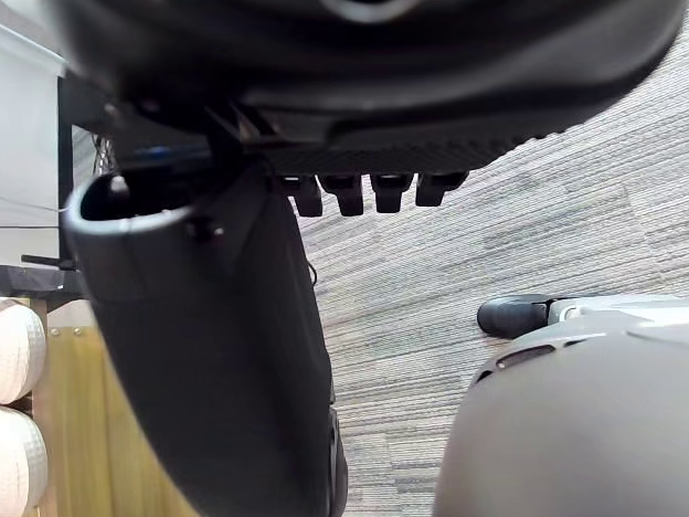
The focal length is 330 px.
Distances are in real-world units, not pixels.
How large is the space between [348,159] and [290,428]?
51 mm

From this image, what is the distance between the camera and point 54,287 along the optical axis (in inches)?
12.72

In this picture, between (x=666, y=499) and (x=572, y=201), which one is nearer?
(x=666, y=499)

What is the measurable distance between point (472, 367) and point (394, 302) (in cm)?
17.2

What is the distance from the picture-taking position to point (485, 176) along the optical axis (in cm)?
57.5

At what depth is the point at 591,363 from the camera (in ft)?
0.41

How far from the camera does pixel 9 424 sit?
0.27m

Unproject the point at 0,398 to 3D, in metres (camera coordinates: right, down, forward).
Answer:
(-0.288, 0.117, 0.277)

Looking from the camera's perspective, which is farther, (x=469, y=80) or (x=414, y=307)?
(x=414, y=307)

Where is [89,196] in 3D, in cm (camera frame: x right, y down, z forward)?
(-4.1, -1.0, 5.5)

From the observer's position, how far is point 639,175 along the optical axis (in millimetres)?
473

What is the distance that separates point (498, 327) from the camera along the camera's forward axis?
1.701 feet

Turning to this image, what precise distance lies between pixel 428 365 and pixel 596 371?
489mm

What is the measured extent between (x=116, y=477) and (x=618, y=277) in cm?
67.4

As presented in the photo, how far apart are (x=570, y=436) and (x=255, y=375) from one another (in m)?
0.10

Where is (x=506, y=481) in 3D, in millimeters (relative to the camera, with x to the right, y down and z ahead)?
(51, 70, 102)

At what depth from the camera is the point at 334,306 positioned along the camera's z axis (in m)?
0.69

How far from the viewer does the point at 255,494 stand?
6.1cm

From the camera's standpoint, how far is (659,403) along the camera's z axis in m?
0.10

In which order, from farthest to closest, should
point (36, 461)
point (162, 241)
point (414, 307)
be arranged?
1. point (414, 307)
2. point (36, 461)
3. point (162, 241)

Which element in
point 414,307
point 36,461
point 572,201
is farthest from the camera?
point 414,307

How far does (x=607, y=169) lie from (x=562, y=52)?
59.3 cm

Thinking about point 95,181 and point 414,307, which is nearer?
point 95,181
